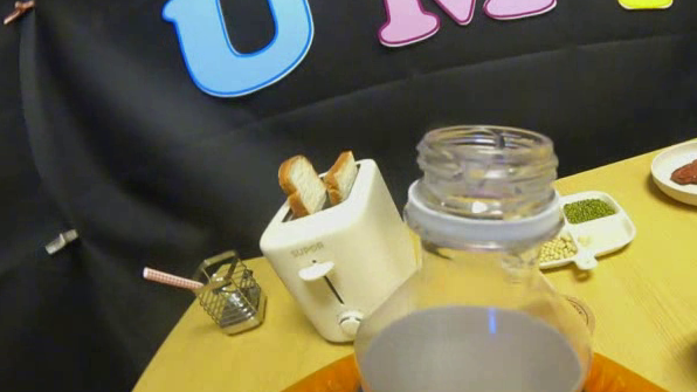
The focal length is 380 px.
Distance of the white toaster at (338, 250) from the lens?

about 365 millimeters

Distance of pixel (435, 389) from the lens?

about 78 millimeters

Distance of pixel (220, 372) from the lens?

about 440 millimeters

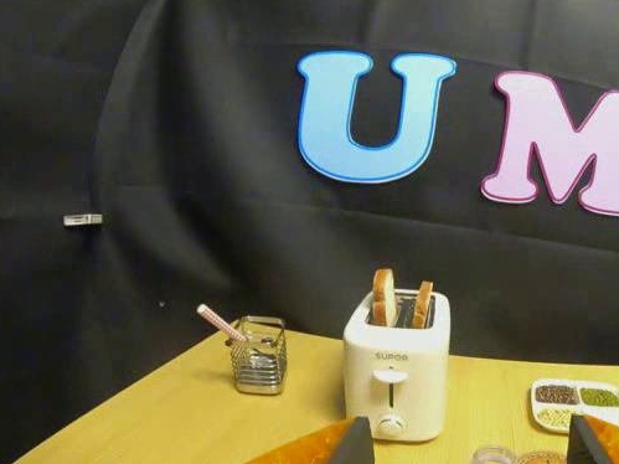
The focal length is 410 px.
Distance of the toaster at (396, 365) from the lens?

about 411 millimeters

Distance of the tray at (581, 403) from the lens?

about 446 millimeters

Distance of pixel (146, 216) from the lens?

about 949 millimeters

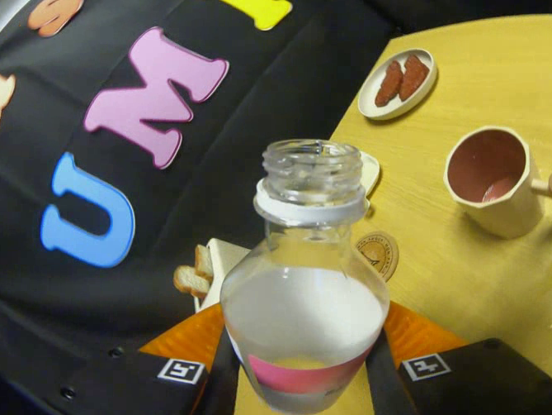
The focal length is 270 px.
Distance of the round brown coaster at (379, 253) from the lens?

about 346 millimeters

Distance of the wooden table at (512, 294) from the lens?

about 167 millimeters

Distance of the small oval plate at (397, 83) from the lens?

about 476 millimeters

